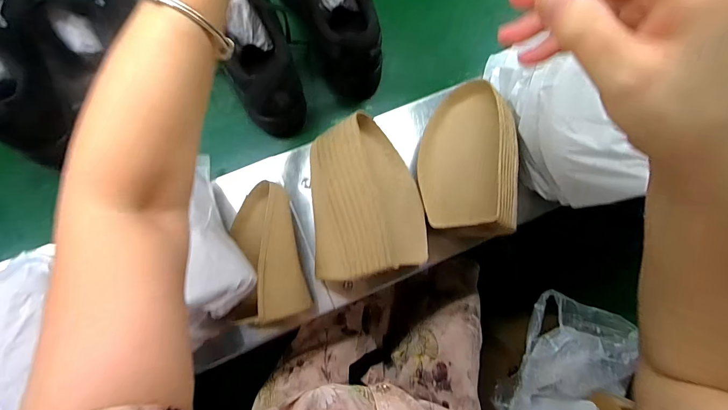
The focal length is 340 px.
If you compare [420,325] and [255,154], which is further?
[420,325]

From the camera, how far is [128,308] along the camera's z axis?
19.1 cm

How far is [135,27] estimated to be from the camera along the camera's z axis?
0.735 feet

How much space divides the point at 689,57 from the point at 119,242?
0.969 ft

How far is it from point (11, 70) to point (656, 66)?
0.64m

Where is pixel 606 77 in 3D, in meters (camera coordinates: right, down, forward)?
(0.110, -0.058, 0.155)

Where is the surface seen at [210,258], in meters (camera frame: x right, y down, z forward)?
(-0.163, 0.057, 0.365)

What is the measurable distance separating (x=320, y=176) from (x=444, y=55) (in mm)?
333

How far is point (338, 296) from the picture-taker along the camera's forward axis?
47.8cm

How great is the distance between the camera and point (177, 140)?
239 mm

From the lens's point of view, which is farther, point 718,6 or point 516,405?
point 516,405

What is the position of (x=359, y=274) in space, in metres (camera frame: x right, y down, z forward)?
(-0.005, 0.078, 0.389)

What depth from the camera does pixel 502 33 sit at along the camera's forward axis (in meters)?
0.21

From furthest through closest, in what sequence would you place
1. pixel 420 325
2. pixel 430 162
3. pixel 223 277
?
pixel 420 325, pixel 430 162, pixel 223 277

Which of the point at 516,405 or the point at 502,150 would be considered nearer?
the point at 502,150

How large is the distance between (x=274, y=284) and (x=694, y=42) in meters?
0.39

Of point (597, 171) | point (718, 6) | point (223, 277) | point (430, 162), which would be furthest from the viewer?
point (430, 162)

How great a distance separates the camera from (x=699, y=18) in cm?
13.5

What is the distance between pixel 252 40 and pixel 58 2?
0.700 feet

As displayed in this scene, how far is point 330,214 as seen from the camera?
0.40m

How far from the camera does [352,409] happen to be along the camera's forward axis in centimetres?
31.9

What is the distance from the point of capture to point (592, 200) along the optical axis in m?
0.42

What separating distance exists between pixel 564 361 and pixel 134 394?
2.729 feet
